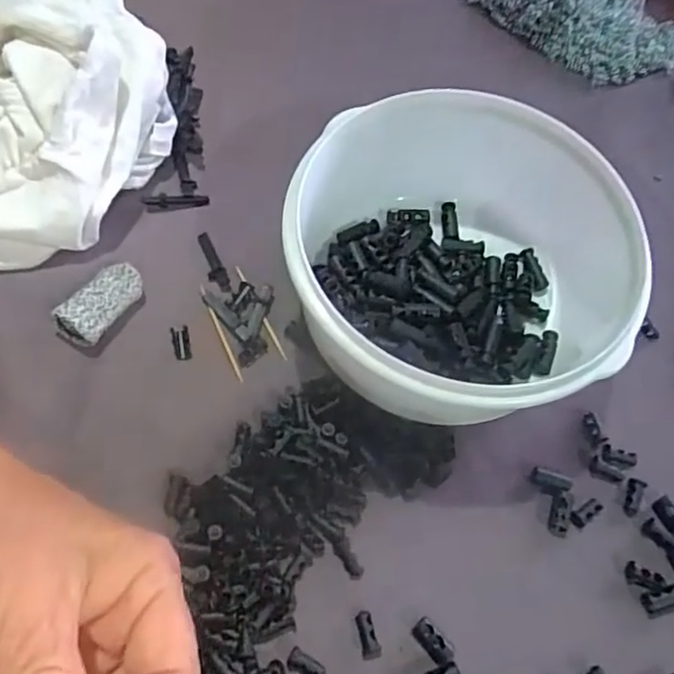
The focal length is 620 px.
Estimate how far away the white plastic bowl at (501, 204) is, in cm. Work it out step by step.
Edges: (283, 255), (650, 255)
Actual size: about 18.0 cm
Apparent size = 650 - 283 = 367 px
Distance from the camera = focal length * actual size / apparent size = 620 * 18.0 / 367 = 30.4 cm
